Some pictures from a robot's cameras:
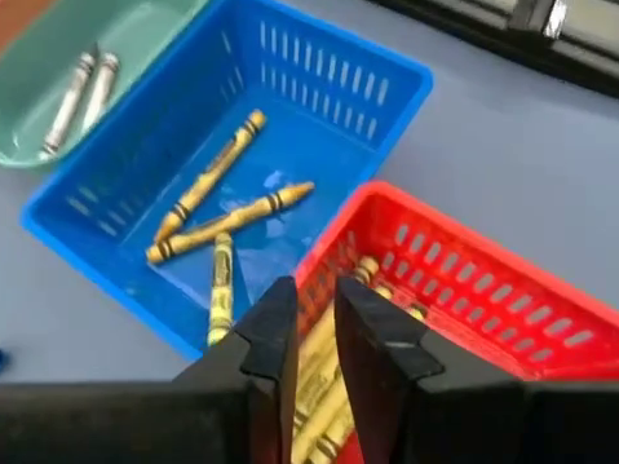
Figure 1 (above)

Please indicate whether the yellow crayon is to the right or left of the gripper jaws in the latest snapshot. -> Left
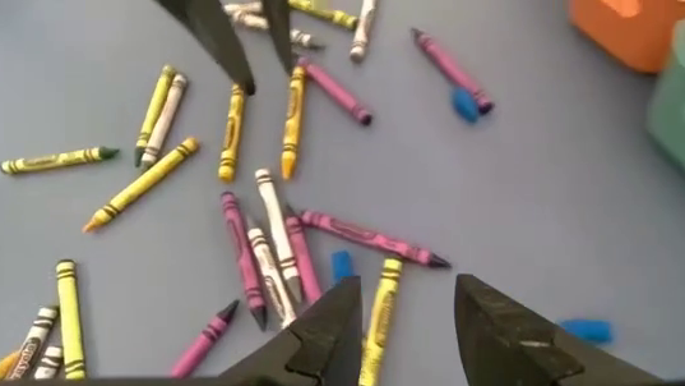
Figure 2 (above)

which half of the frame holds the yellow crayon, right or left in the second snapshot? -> Left
